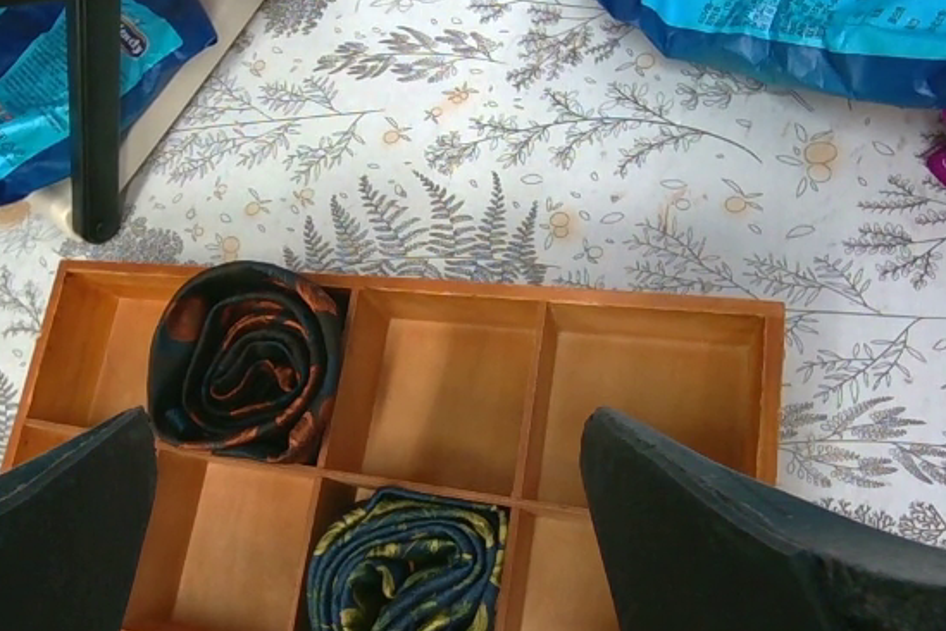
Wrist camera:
Looking at the gripper, you'd find the tray at [483, 364] off to the right in this shot.
The vertical direction in the picture that takes the blue candy bag at [898, 7] to the tray at [483, 364] is down.
To be in the horizontal centre of the wrist-camera image, the blue candy bag at [898, 7] would need to be nudged to the left.
